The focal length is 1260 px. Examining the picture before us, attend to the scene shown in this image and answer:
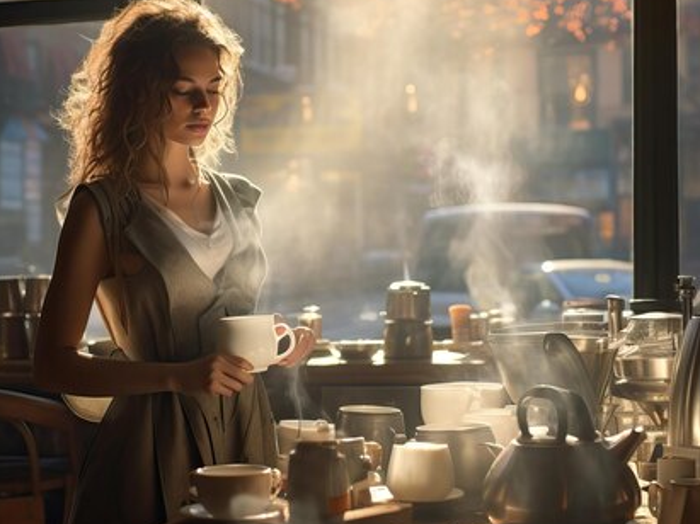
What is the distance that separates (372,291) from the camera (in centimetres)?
485

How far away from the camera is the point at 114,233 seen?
2418 mm

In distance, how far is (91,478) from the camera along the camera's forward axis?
2414 mm

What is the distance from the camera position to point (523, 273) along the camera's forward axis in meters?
4.81

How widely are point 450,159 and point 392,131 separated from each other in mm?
334

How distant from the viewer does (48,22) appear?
15.6ft

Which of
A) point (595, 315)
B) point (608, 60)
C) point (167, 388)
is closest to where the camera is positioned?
point (167, 388)

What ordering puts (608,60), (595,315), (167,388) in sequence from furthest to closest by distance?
(608,60) → (595,315) → (167,388)

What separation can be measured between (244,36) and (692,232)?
1.82 metres

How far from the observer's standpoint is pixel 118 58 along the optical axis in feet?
8.45

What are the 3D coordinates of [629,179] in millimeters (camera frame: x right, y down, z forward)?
(967, -286, 4393)

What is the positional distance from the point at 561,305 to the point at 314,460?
121 inches

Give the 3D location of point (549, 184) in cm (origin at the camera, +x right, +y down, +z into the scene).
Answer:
(74, -29, 468)

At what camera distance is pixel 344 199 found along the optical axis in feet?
16.6

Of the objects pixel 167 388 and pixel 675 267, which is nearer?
pixel 167 388

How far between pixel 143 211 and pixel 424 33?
266cm

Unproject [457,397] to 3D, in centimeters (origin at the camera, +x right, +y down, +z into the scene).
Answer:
(20, 25, 233)

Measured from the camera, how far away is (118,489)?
7.86 feet

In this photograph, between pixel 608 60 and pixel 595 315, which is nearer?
pixel 595 315

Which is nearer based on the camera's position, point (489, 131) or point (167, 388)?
point (167, 388)

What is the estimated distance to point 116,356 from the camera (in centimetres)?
260

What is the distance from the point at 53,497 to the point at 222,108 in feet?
6.56

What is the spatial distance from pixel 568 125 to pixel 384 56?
78 centimetres
